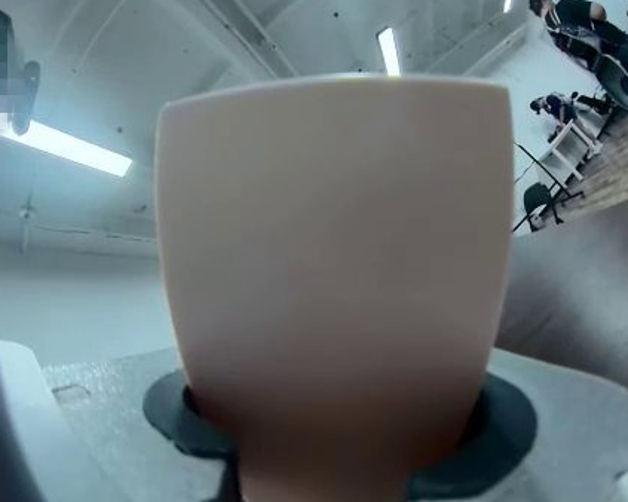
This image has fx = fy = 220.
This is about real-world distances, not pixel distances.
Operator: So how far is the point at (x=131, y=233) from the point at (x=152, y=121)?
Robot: Approximately 1.37 metres
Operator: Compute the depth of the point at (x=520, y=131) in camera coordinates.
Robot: Approximately 2.71 metres
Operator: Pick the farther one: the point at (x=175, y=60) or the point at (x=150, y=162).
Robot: The point at (x=150, y=162)
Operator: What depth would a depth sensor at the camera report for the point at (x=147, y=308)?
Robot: Approximately 2.51 metres
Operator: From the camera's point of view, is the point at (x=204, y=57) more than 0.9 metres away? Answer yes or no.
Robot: Yes
